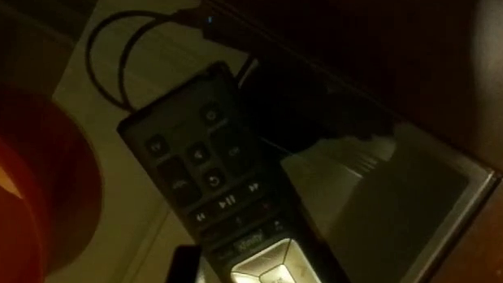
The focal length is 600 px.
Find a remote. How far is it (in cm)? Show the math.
Location: (191, 140)
Edges: (222, 278), (309, 224)
Size in pixels = sqrt((309 - 222)**2 + (278 - 224)**2) = 102 px
Physical size ~ 4.6 cm
Depth = focal length * physical size / size in pixels = 600 * 4.6 / 102 = 27.1 cm
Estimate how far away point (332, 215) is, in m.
0.300
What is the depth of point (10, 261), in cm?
28.4
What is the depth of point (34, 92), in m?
0.337
